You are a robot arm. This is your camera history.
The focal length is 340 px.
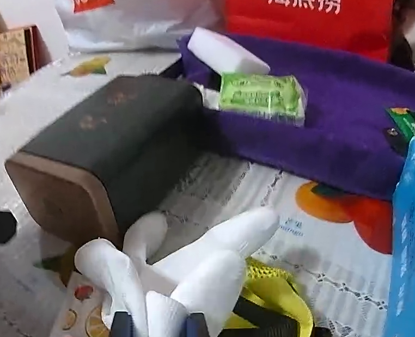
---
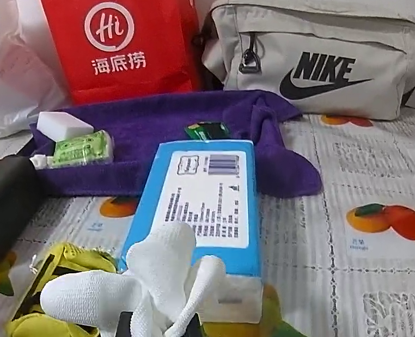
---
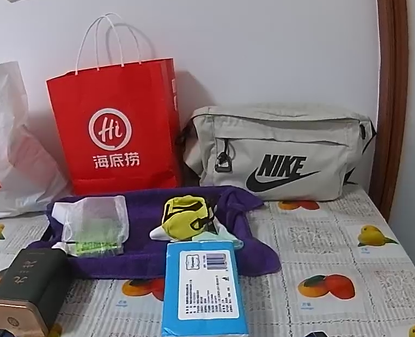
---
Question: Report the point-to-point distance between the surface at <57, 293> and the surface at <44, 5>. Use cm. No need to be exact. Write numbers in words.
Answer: Sixty-two centimetres

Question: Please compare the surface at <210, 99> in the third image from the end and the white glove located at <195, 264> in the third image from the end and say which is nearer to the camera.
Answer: The white glove located at <195, 264> in the third image from the end

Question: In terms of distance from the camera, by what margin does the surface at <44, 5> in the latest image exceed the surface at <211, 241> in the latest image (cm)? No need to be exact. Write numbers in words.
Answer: Twenty centimetres

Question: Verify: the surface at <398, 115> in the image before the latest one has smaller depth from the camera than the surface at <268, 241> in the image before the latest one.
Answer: No

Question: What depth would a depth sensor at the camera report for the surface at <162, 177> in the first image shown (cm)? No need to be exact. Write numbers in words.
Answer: Twenty-two centimetres

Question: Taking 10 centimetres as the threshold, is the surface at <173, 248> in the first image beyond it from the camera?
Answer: Yes

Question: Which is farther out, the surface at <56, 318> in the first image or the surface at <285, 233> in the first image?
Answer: The surface at <285, 233> in the first image

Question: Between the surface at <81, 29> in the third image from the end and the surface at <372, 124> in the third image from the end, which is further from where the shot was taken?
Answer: The surface at <81, 29> in the third image from the end

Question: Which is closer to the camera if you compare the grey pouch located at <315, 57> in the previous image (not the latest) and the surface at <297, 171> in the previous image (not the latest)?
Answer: The surface at <297, 171> in the previous image (not the latest)

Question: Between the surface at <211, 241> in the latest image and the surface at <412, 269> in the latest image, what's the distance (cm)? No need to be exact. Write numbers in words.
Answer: Thirty-three centimetres

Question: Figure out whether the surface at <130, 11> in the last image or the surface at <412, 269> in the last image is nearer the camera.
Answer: The surface at <412, 269> in the last image

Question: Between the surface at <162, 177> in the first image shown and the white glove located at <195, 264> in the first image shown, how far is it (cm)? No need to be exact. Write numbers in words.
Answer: Eight centimetres

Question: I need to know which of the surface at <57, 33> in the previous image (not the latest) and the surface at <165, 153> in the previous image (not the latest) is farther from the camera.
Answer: The surface at <57, 33> in the previous image (not the latest)

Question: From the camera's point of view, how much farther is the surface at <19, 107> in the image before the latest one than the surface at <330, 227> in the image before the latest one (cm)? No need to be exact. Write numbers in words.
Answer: Twenty-four centimetres

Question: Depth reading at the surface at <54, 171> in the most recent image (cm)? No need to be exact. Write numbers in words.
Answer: Sixty-six centimetres

